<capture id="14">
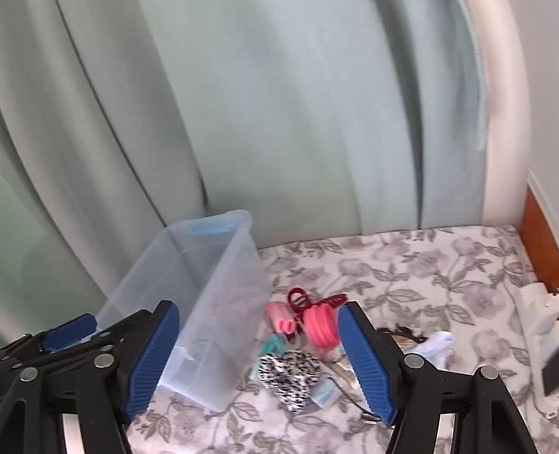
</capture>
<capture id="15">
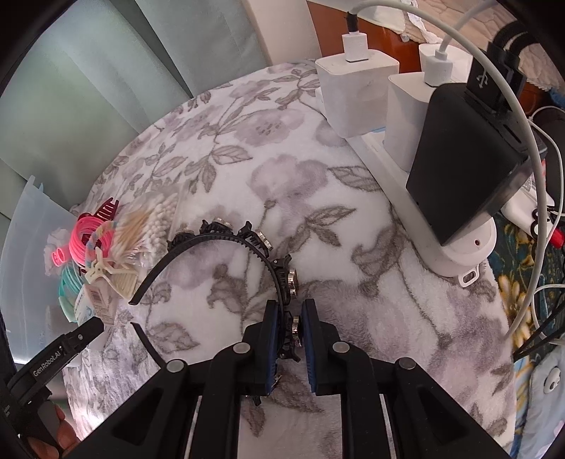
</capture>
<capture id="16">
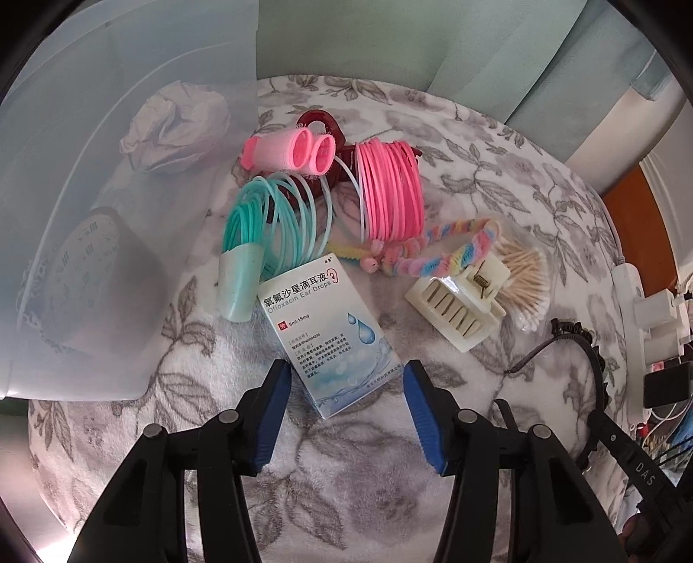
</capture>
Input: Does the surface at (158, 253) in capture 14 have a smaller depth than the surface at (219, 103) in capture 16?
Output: nope
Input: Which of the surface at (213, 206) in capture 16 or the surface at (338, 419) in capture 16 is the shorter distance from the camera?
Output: surface at (338, 419) in capture 16
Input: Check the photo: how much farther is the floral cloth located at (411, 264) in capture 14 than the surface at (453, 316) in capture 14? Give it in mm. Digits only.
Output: 109
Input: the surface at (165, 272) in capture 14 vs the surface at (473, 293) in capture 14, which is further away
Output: surface at (165, 272) in capture 14
